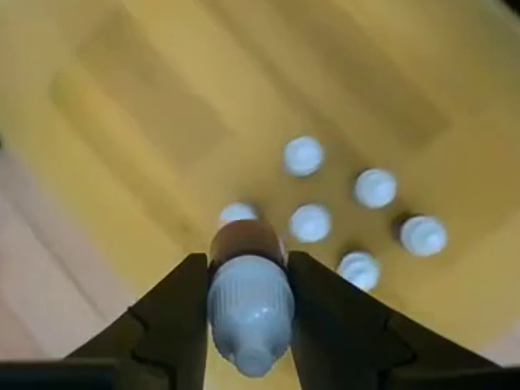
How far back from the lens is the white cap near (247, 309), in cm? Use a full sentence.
The camera sees the white cap near (247, 309) at a depth of 8.2cm.
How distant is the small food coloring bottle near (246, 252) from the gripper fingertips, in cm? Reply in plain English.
Distance from the fingertips to the small food coloring bottle near (246, 252): 1.8cm.
